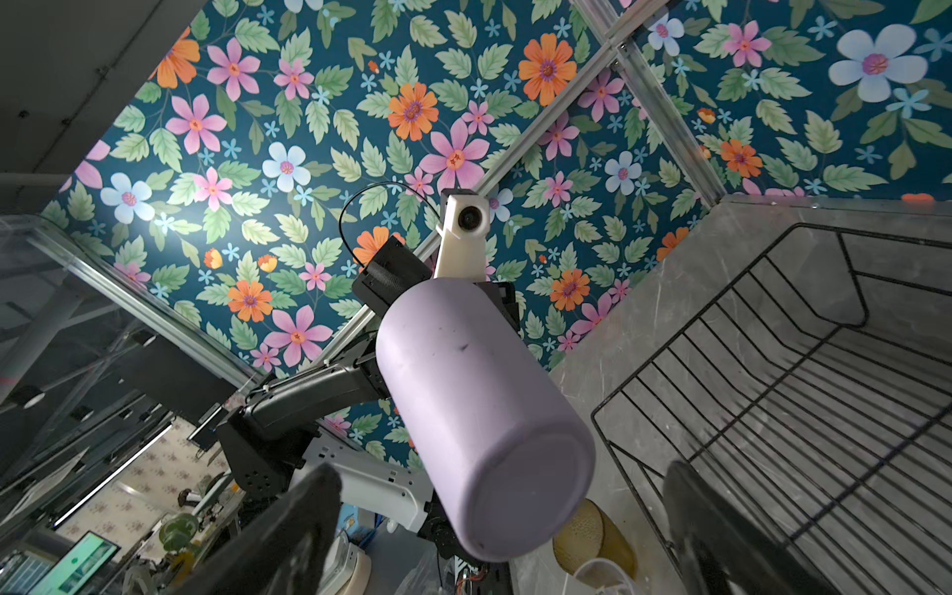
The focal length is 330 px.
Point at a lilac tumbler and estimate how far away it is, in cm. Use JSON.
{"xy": [504, 443], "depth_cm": 11.8}
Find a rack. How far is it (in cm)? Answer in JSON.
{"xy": [791, 391], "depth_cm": 39.2}
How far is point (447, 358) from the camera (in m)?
0.153
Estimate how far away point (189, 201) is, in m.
0.667
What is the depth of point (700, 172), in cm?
75.5
